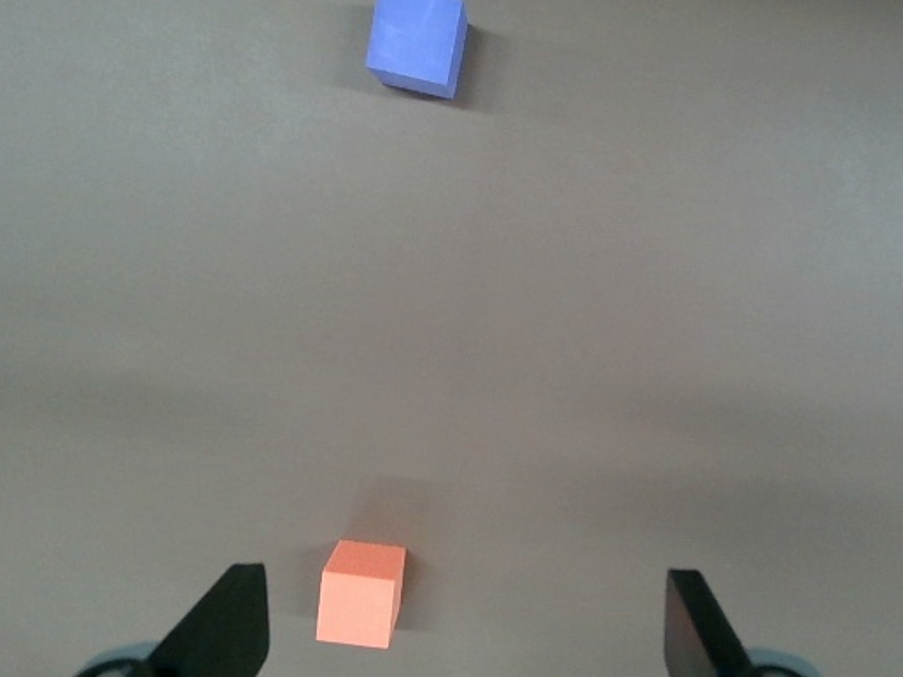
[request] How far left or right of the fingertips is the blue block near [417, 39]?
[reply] From here, 57 mm left.
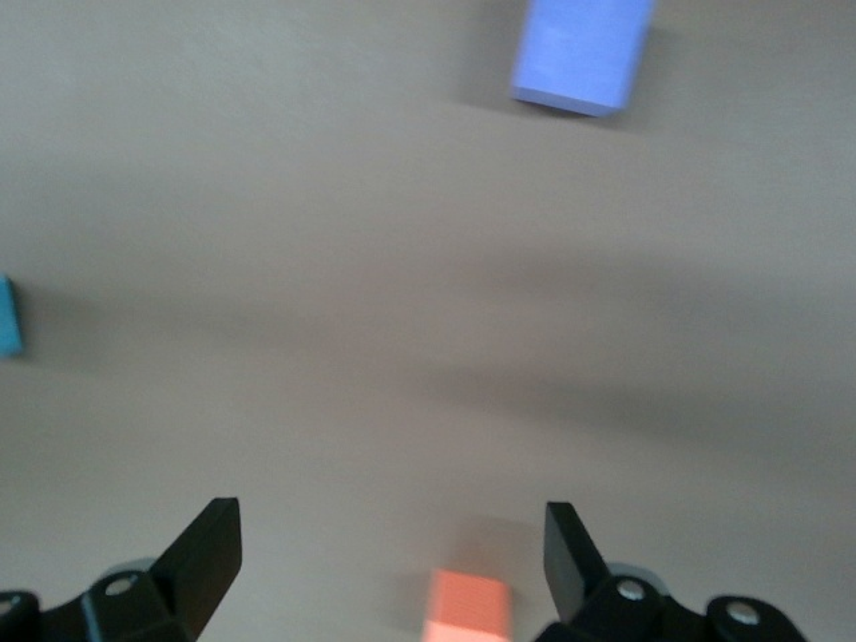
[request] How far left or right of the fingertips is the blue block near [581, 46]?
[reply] From here, 92 mm right.
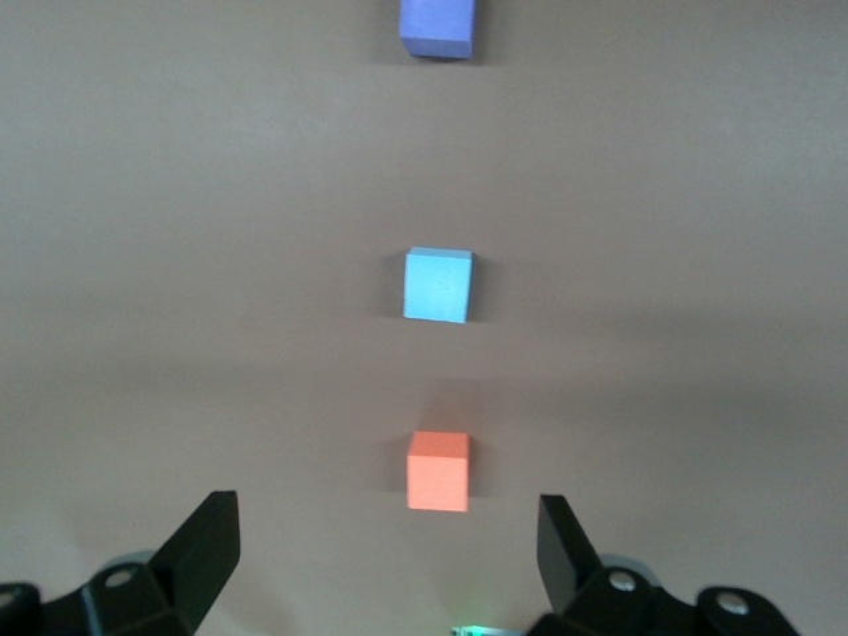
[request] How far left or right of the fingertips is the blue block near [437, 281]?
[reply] From here, 24 mm right.
